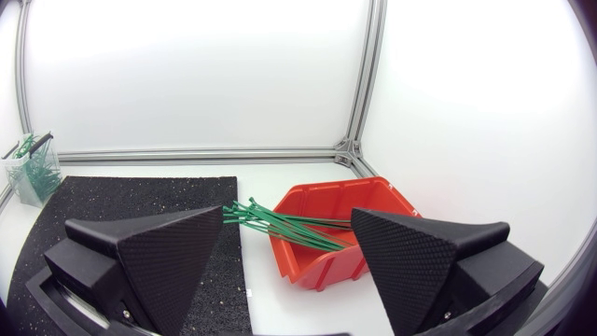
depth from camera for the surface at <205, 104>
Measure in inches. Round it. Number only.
22

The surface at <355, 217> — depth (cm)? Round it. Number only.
10

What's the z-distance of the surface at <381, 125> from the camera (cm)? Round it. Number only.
56

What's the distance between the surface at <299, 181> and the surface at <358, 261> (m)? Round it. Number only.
0.32

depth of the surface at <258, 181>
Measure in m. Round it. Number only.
0.56

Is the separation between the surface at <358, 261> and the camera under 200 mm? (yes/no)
No.

